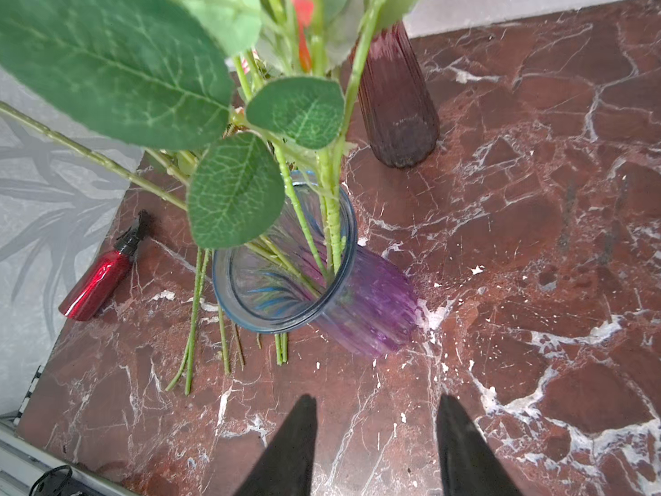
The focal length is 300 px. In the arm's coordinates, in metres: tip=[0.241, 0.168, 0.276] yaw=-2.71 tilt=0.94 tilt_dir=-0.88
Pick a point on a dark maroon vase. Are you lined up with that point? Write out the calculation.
Dark maroon vase: pixel (396, 102)
Spot straight below the gripper: (451, 390)
Error right in the image ~ -0.020 m
Error up in the image ~ 0.284 m
Image right, in the arm's axes = (cos(yaw), sin(yaw)) = (cos(-2.71), sin(-2.71)) = (-0.908, -0.418)
Image up, in the arm's axes = (-sin(yaw), cos(yaw)) = (0.418, -0.908)
Move = error right * image right + error up * image up = -0.020 * (-0.908, -0.418) + 0.284 * (0.418, -0.908) = (0.137, -0.250) m
New position = tip + move = (0.241, 0.168) + (0.137, -0.250) = (0.378, -0.082) m
Distance to move = sqrt(0.137**2 + (-0.250)**2) = 0.285 m
Lined up (within 0.02 m)? 0.285 >= 0.02, so no
